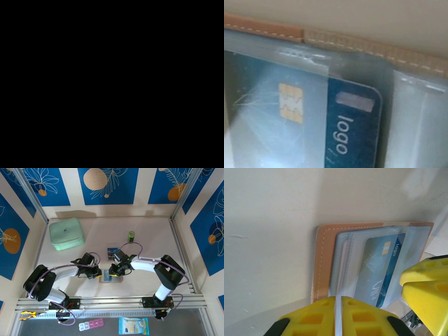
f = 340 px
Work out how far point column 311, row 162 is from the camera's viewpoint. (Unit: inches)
4.0 in
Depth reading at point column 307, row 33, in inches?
3.8 in
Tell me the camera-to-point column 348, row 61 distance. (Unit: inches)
3.5 in
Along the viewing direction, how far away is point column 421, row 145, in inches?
3.2 in
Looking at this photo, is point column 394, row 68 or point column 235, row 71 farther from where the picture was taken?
Point column 235, row 71
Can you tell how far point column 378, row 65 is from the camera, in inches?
3.4 in
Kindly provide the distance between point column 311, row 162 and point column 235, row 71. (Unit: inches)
1.5 in
